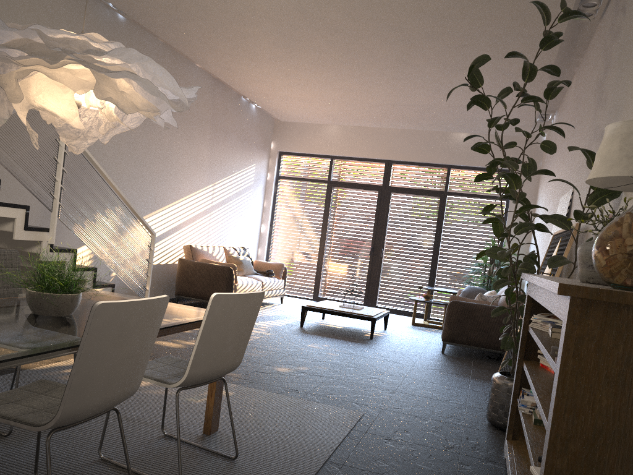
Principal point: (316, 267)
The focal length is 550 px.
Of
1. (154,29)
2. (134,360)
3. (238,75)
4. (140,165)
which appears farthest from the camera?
(238,75)

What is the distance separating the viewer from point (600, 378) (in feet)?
5.87

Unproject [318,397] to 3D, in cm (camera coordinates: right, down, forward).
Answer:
(2, 101, 426)

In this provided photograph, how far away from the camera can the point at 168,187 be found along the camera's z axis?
7819mm

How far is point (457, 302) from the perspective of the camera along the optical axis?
22.3 ft

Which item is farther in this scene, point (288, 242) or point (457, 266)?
point (288, 242)

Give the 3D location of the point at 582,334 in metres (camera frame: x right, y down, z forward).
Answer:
(0.88, 0.22, 1.80)

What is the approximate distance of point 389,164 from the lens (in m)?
10.5

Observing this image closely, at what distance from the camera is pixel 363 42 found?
19.7 ft

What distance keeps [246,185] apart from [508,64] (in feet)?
17.9

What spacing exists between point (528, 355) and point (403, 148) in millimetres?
7342

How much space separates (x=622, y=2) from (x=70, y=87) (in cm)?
393

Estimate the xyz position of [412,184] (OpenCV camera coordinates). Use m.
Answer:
(1.82, -1.58, 10.45)

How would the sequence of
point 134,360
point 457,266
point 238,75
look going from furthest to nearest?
1. point 457,266
2. point 238,75
3. point 134,360

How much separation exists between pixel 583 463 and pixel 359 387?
298cm

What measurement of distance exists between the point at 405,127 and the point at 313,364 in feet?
19.4

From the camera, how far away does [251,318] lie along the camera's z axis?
2760 millimetres

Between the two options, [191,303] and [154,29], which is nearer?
[154,29]

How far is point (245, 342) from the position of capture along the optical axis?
2804mm

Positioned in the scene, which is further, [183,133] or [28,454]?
[183,133]

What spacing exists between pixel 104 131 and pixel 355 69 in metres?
4.98

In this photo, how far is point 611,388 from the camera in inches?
70.0

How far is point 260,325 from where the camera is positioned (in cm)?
727
